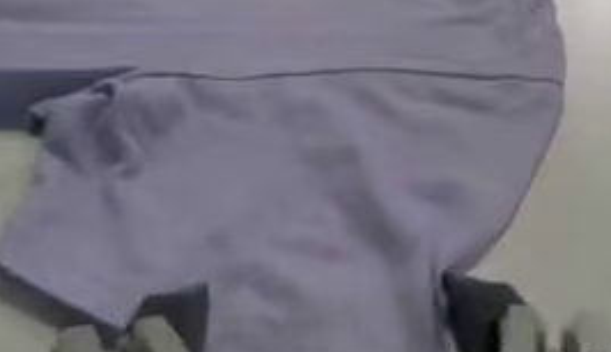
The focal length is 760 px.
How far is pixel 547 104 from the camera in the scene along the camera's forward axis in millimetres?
296

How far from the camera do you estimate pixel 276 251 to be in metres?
0.233

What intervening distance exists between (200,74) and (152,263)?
0.336 feet

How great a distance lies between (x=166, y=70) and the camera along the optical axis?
0.311 metres

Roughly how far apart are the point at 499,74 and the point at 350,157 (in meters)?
0.087

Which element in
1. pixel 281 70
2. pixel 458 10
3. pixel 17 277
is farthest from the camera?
pixel 458 10

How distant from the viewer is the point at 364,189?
25.3cm

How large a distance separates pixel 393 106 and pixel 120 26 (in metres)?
0.131

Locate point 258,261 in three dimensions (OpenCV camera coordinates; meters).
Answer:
(-0.014, 0.026, 0.230)

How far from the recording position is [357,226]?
241mm

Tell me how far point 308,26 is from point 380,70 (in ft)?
0.154

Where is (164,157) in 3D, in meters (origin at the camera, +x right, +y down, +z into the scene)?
(-0.048, -0.006, 0.268)

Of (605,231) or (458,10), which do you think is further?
(458,10)

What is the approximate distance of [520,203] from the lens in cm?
25.1

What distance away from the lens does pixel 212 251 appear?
0.766ft

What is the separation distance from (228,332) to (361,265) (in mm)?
45

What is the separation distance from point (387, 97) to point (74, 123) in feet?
0.379

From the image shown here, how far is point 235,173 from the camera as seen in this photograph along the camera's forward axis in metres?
0.262

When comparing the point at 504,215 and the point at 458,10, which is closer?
the point at 504,215

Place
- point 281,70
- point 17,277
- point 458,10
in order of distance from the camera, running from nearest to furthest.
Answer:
point 17,277, point 281,70, point 458,10

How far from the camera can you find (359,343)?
208 millimetres

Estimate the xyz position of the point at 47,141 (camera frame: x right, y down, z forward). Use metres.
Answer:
(-0.090, -0.012, 0.272)

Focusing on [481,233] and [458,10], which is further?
[458,10]
